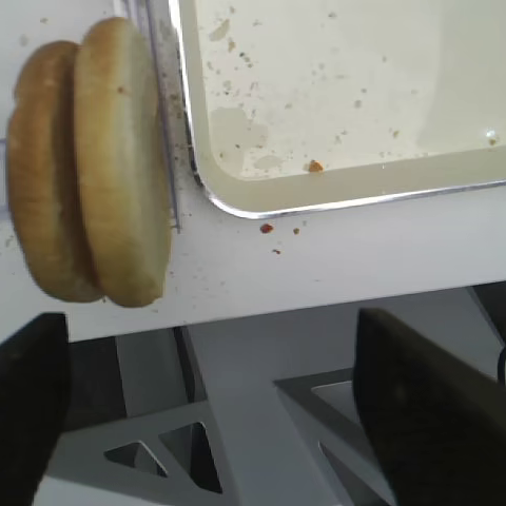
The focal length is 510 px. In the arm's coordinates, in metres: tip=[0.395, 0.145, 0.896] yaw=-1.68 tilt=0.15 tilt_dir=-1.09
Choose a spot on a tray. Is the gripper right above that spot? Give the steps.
Tray: at (413, 97)
Spot straight below the gripper: (177, 212)
Gap right in the image ≈ 0.105 m
Gap up in the image ≈ 0.051 m
Image right, in the arm's axes = (cos(yaw), sin(yaw)) = (cos(-1.68), sin(-1.68)) = (-0.109, -0.994)
Image up, in the arm's axes = (-sin(yaw), cos(yaw)) = (0.994, -0.109)
Move = gap right × image right + gap up × image up = 0.105 × (-0.109, -0.994) + 0.051 × (0.994, -0.109) = (0.039, -0.110) m
Target = tip + move = (0.395, 0.145) + (0.039, -0.110) = (0.434, 0.035) m
Distance to move = √(0.039² + (-0.110)²) = 0.117 m
Lined up (within 0.02 m)? 0.117 ≥ 0.02, so no
